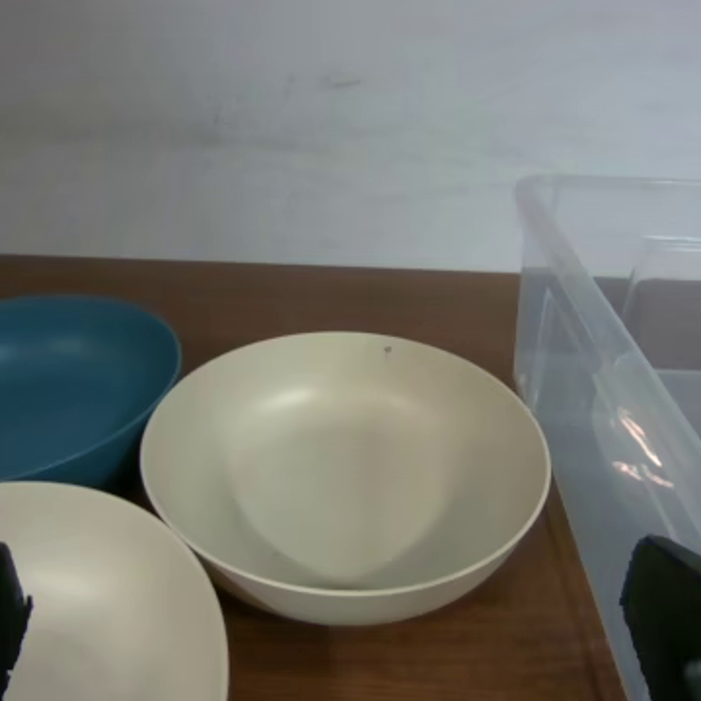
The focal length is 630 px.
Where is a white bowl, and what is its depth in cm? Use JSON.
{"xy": [343, 456], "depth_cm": 37.2}
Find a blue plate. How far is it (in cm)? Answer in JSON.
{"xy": [10, 390], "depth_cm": 42.6}
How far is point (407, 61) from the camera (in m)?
0.53
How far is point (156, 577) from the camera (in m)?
0.25
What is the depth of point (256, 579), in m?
0.24
